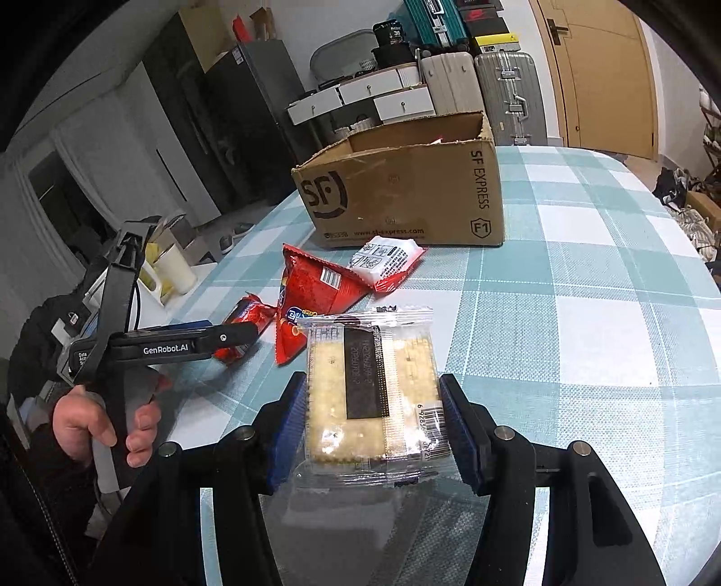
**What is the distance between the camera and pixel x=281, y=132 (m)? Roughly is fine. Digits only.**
1.65

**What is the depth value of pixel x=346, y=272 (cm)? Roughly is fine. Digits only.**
22

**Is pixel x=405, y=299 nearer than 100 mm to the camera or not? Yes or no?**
No.

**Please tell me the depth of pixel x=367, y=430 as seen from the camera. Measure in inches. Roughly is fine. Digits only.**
4

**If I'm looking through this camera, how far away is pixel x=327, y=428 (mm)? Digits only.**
101

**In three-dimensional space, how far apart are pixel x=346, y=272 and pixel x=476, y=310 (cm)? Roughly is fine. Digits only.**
11

